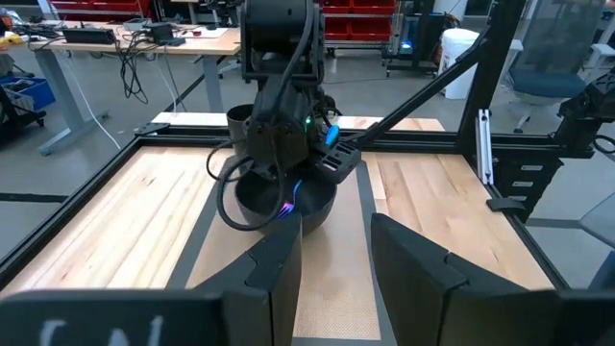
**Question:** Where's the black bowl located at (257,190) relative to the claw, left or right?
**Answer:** Left, that's it.

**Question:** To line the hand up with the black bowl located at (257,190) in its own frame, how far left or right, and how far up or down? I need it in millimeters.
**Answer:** Move the gripper 95 millimeters to the left and 134 millimeters down.

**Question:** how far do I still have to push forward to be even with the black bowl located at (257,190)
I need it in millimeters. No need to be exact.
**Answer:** The black bowl located at (257,190): 358 millimeters.

